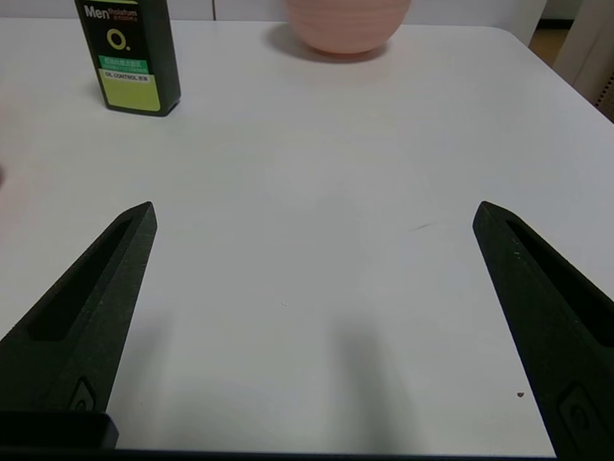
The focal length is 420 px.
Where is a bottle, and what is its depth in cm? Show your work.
Pixel: (128, 56)
Edge pixels: (93, 62), (174, 49)
Apparent size = sqrt((174 - 93)^2 + (62 - 49)^2) = 82 px
Actual size ≈ 6.9 cm
Depth = focal length * actual size / apparent size = 420 * 6.9 / 82 = 35.3 cm
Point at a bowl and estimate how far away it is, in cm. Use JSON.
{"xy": [346, 24], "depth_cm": 41.9}
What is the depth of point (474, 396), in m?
0.184
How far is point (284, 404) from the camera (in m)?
0.181
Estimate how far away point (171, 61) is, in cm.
35.0
